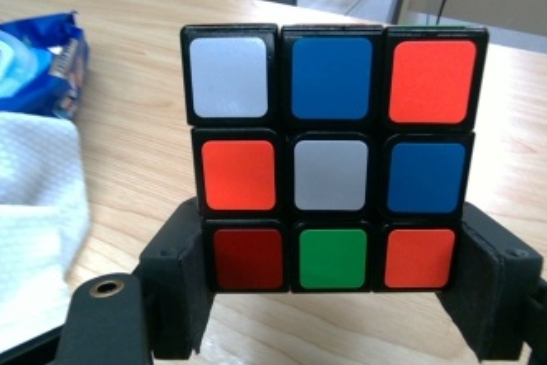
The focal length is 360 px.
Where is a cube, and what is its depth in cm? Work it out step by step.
Pixel: (332, 147)
Endpoints: (294, 175), (366, 175)
Size in the image = 366 - 294 = 72 px
True size ≈ 1.5 cm
Distance from the camera = focal length · true size / size in the image = 360 · 1.5 / 72 = 7.5 cm
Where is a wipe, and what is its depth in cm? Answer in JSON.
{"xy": [0, 230], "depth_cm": 15.2}
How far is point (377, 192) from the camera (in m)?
0.08
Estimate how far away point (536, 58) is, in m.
0.35
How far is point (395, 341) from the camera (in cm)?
15.1
